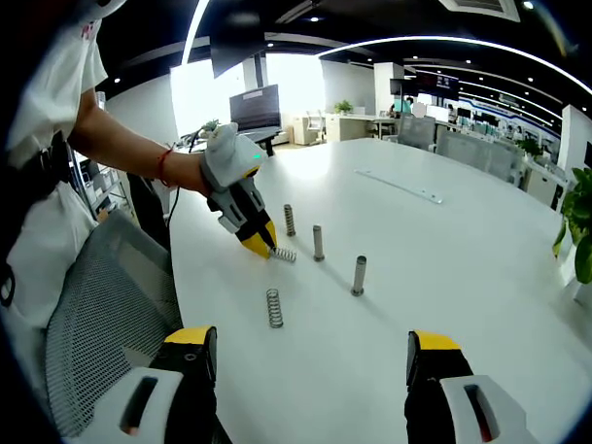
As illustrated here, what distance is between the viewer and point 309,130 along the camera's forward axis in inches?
173.18

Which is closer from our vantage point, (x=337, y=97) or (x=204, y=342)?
(x=204, y=342)

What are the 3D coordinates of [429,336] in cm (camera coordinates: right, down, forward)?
(9.9, 8.5, 11.3)

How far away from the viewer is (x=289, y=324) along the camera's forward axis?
218 mm

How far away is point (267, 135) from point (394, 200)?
0.659 metres

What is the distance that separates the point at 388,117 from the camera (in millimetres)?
3471

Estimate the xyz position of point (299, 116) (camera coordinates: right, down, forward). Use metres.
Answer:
(0.063, -2.484, 4.367)

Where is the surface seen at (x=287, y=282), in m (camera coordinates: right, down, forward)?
(-0.012, 0.083, 0.276)

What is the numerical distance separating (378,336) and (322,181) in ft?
1.510

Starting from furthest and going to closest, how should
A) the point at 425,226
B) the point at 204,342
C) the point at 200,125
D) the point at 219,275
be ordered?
the point at 200,125 > the point at 425,226 > the point at 219,275 > the point at 204,342

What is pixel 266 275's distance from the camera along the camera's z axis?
291 mm

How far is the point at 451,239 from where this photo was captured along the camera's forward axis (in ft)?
0.993

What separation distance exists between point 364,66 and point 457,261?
6.598 metres

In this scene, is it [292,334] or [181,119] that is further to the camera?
[181,119]

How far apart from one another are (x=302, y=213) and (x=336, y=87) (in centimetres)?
557.2

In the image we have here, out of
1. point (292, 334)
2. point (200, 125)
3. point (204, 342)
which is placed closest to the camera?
point (204, 342)

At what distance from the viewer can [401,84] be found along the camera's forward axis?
2699 mm

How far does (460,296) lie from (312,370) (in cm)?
21.8

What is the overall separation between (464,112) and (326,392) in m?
5.077

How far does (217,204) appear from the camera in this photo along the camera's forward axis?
0.868ft

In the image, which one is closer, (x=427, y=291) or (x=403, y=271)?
(x=427, y=291)

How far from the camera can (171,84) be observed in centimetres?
284.5

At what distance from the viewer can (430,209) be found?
399 mm
